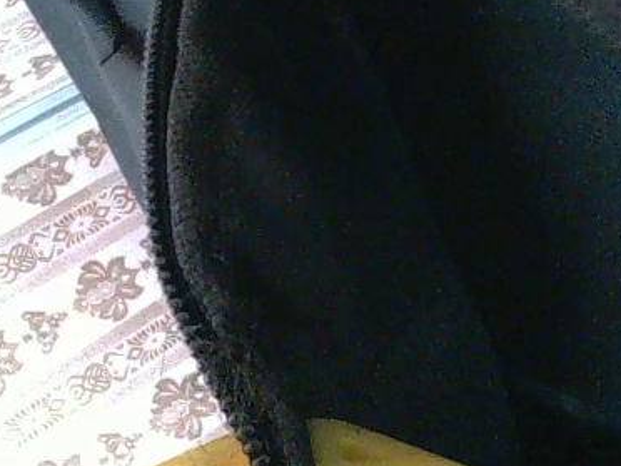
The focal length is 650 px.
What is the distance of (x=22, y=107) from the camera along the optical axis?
24.86 inches

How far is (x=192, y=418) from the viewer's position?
2.175ft

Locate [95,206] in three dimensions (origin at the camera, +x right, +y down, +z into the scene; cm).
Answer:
(-22.3, -2.8, 67.0)

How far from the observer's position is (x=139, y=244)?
67.6cm

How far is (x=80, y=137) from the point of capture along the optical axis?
67.6 centimetres

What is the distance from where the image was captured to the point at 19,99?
24.45 inches

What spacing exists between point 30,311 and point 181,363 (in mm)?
158

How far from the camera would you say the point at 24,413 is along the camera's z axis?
0.625 metres

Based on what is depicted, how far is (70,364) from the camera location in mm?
642

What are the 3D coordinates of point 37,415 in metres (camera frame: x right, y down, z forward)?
(-0.264, 0.175, 0.628)

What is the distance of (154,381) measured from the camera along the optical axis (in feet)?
2.161

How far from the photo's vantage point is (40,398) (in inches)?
24.82

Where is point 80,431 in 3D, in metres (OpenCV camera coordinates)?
(-0.224, 0.193, 0.635)
